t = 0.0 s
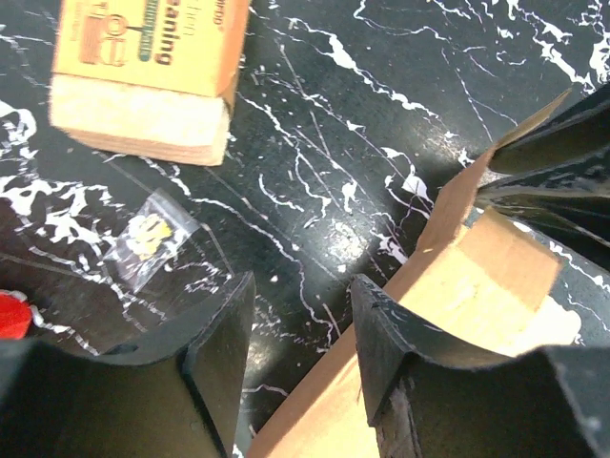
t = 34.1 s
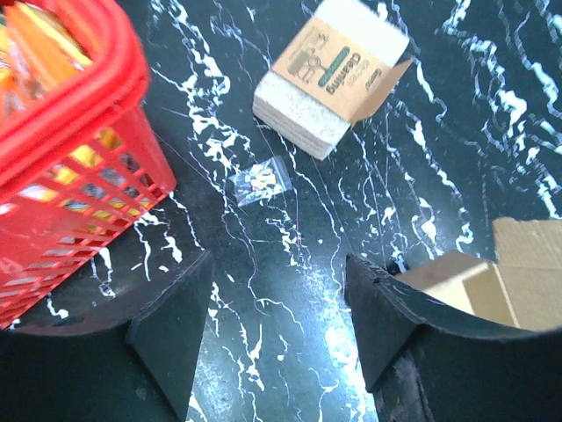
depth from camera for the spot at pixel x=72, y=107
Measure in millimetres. 128
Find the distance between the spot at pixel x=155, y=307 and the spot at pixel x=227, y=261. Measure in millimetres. 275
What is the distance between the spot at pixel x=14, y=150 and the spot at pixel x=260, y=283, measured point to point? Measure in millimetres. 265
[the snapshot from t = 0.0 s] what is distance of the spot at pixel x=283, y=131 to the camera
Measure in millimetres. 268
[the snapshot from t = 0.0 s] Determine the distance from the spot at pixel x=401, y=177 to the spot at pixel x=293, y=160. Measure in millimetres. 80
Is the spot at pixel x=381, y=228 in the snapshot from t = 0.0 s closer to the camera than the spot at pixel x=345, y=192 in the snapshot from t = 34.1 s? Yes.
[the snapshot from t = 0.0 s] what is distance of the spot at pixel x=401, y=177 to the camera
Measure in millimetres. 271
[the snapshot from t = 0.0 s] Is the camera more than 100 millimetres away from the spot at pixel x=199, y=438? No.
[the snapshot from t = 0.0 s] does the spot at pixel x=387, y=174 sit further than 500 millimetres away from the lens No.
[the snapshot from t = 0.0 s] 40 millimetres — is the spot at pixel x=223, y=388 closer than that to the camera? No.
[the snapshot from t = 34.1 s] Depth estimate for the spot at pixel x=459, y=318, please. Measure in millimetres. 75
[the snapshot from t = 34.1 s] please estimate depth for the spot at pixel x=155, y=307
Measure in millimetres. 88
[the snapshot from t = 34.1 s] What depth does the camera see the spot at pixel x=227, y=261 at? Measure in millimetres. 361
